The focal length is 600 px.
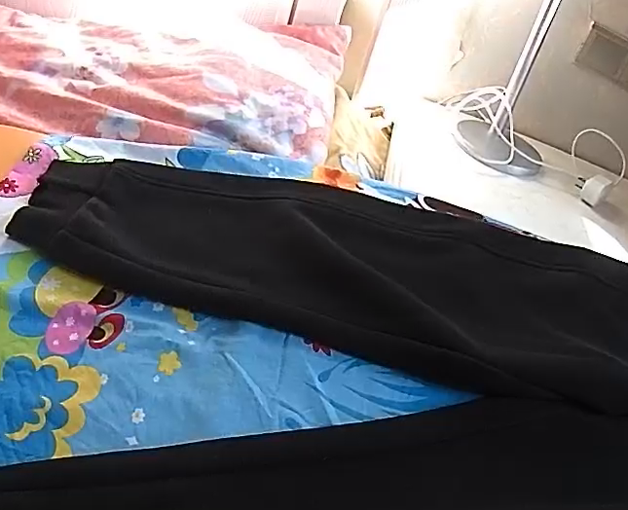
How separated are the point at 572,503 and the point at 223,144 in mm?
530

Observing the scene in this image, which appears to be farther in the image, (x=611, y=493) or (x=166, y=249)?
(x=166, y=249)

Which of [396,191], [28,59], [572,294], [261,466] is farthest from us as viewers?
[28,59]

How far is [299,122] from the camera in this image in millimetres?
747

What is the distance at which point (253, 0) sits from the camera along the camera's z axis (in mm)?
929

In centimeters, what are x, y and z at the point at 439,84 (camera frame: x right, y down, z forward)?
(21.1, -30.5, 100.5)

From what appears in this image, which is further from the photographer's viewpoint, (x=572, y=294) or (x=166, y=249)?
(x=572, y=294)

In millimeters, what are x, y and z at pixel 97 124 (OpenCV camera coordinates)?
(-263, -172, 700)

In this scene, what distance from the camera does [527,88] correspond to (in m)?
0.976

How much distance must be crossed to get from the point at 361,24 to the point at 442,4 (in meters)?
0.135

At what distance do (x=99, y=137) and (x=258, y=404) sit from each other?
43.1cm

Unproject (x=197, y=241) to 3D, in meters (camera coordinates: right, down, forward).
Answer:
(-0.107, -0.014, 0.547)

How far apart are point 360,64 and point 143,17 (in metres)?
0.368

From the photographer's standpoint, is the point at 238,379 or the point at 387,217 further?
the point at 387,217

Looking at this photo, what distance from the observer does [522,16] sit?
35.55 inches

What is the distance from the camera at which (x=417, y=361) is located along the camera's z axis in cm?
46.7

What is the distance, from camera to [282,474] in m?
0.374

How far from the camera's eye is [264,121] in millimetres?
731

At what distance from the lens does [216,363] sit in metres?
0.448

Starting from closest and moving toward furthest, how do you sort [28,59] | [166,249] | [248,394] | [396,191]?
[248,394]
[166,249]
[396,191]
[28,59]

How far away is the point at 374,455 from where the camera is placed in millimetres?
399

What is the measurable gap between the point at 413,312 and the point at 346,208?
6.12 inches

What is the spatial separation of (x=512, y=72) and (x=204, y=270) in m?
0.695
